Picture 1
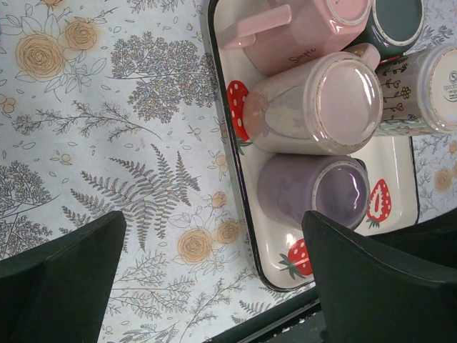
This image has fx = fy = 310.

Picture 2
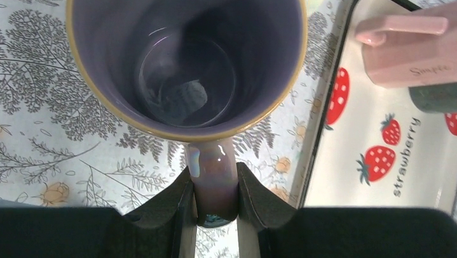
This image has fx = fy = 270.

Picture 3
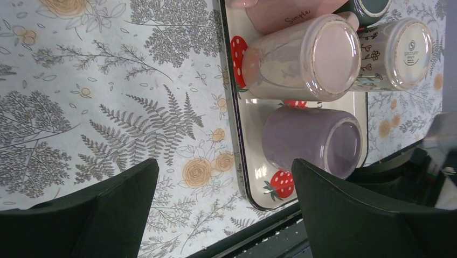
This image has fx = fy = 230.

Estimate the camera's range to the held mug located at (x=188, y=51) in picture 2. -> roughly 0.159 m
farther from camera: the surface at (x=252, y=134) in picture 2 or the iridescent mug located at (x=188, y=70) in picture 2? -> the surface at (x=252, y=134) in picture 2
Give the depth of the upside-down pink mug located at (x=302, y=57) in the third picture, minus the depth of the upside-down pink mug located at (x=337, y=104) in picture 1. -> -0.036 m
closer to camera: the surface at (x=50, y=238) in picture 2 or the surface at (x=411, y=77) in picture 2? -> the surface at (x=50, y=238) in picture 2
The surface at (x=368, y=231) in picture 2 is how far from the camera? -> roughly 0.033 m
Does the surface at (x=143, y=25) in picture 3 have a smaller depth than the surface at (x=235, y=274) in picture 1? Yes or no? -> yes
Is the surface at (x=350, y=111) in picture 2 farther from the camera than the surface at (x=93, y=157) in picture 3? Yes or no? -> yes
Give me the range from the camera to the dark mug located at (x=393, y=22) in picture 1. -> roughly 0.305 m
